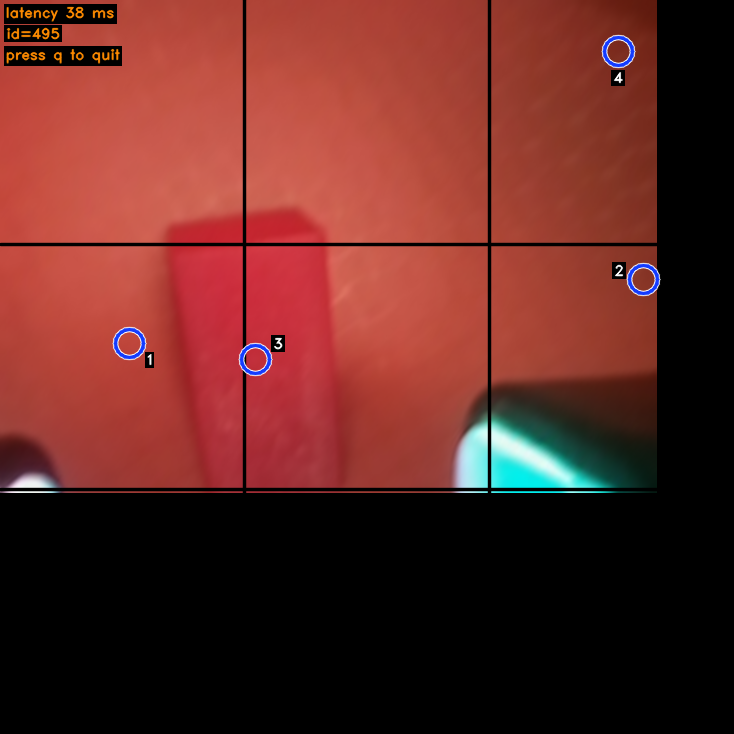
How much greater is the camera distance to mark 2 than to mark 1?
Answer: 0.031 m
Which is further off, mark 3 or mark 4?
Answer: mark 4
